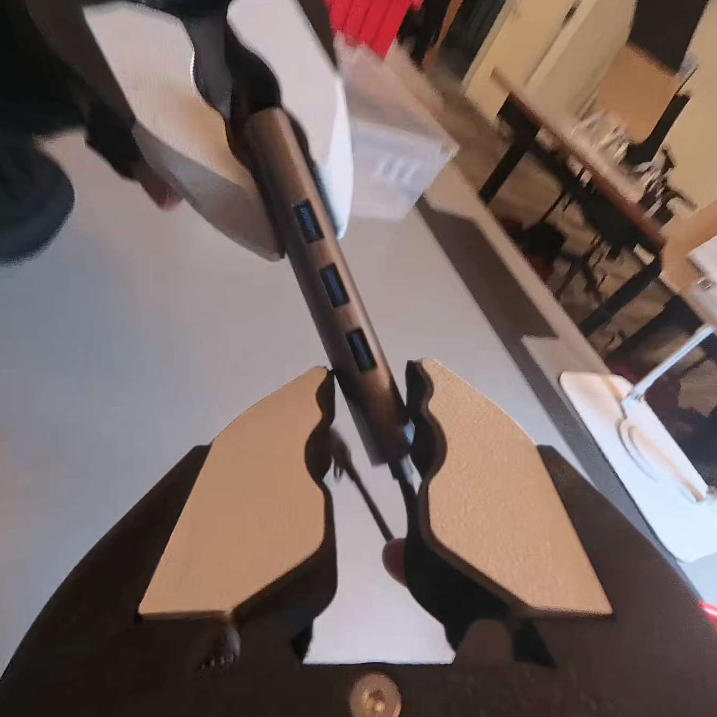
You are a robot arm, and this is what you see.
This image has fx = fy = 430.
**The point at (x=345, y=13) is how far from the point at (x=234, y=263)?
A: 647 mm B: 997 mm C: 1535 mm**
A

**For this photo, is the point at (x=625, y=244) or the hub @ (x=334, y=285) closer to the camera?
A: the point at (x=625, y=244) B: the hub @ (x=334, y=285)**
B

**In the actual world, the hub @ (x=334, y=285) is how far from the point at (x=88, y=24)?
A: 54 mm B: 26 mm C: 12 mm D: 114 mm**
D

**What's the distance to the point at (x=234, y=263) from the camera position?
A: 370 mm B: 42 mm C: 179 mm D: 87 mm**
A

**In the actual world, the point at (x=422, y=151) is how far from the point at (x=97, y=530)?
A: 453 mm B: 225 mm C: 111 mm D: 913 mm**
A

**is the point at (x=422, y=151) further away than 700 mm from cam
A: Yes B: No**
B

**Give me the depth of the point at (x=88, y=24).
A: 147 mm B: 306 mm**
A

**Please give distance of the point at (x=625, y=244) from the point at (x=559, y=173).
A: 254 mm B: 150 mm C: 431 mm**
C

